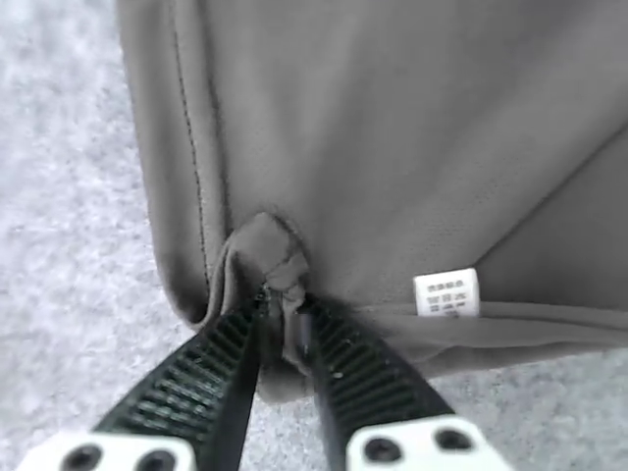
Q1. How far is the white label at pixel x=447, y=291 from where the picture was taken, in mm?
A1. 119 millimetres.

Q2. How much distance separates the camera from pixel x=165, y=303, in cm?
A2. 12.6 centimetres.

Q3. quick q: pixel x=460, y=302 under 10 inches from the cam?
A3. Yes.

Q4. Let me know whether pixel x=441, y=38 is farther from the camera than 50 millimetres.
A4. Yes.

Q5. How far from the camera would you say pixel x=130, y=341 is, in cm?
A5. 13.0 centimetres.

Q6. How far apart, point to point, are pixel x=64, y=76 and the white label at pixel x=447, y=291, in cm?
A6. 11.0 centimetres.

